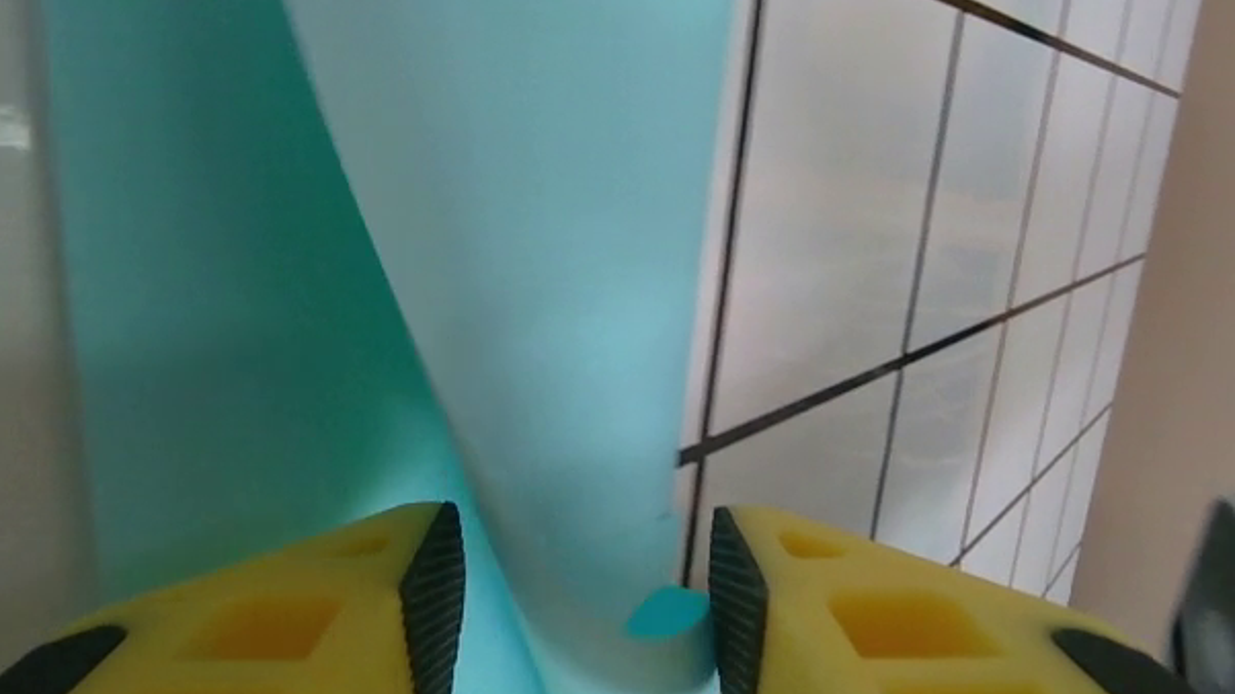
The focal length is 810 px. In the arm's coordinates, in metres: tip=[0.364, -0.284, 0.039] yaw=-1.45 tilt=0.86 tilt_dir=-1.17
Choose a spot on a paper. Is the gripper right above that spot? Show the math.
Paper: at (518, 200)
Spot straight below the gripper: (443, 464)
Error right in the picture ≈ 0.014 m
Error up in the picture ≈ 0.035 m
Picture right, in the arm's axes = (cos(yaw), sin(yaw)) = (cos(-1.45), sin(-1.45)) = (0.121, -0.993)
Picture up, in the arm's axes = (-sin(yaw), cos(yaw)) = (0.993, 0.121)
Move = error right · picture right + error up · picture up = 0.014 · (0.121, -0.993) + 0.035 · (0.993, 0.121) = (0.036, -0.010) m
Target = tip + move = (0.364, -0.284) + (0.036, -0.010) = (0.400, -0.294) m
Length of the move = √(0.036² + (-0.010)²) = 0.037 m
Lined up (within 0.02 m)? 0.037 ≥ 0.02, so no
